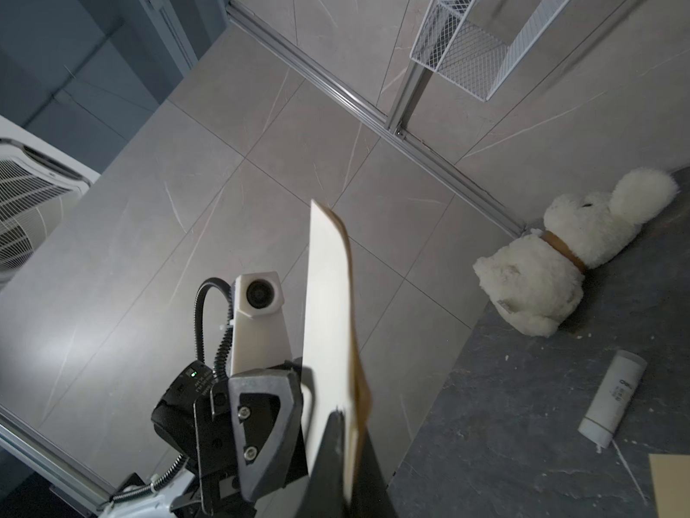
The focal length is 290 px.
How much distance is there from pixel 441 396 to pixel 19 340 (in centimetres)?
94.1

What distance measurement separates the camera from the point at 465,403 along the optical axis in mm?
539

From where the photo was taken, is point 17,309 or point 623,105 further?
point 17,309

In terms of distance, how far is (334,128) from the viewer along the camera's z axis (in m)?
0.79

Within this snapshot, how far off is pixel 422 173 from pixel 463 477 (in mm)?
643

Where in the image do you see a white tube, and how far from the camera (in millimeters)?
[613, 394], 303 millimeters

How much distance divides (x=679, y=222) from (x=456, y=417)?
0.43m

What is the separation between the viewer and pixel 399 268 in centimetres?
75.7

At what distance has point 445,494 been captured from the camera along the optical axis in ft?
1.50

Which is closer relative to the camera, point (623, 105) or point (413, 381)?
point (623, 105)

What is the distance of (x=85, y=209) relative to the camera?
2.319 feet

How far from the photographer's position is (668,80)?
1.219 feet

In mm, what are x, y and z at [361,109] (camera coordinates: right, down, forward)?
(44, -379, 785)

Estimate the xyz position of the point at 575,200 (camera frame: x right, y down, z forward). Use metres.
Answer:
(0.351, -0.083, 0.435)

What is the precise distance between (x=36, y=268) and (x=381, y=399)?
0.86 metres

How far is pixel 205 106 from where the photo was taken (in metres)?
0.77

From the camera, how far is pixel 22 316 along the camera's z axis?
662 mm
